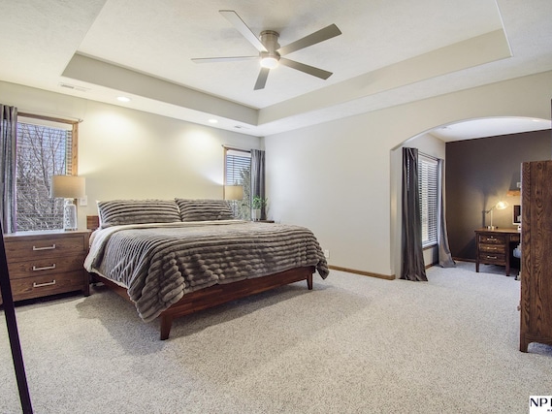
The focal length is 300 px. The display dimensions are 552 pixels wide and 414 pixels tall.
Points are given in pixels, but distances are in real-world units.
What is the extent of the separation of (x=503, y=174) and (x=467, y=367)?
15.2ft

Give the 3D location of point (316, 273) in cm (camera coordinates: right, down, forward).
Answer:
(62, 101, 448)

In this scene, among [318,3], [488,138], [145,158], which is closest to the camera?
[318,3]

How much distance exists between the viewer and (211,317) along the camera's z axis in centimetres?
282

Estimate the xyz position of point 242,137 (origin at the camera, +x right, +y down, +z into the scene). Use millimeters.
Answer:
(-625, -1308, 5648)

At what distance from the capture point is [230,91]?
14.1 feet

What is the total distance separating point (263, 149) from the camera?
5.97 metres

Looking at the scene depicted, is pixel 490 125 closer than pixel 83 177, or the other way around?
pixel 83 177

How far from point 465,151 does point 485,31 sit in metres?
3.49

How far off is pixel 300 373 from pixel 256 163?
14.3 ft

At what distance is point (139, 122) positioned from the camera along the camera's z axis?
438 cm

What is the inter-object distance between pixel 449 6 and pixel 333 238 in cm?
326

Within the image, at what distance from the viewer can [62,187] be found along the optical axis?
3.44 m

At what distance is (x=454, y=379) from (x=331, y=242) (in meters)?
3.08

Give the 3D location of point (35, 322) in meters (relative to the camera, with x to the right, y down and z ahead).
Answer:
(-2.09, 1.01, 2.72)

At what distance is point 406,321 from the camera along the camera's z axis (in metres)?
2.67

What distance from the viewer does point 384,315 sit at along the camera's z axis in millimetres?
2809

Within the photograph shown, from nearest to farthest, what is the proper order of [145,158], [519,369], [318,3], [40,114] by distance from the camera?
[519,369] < [318,3] < [40,114] < [145,158]

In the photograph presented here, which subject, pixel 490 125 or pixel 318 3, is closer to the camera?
pixel 318 3

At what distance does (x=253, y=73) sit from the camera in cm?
366

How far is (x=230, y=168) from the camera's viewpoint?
548 cm

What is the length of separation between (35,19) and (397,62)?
333cm

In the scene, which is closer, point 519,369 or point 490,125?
point 519,369
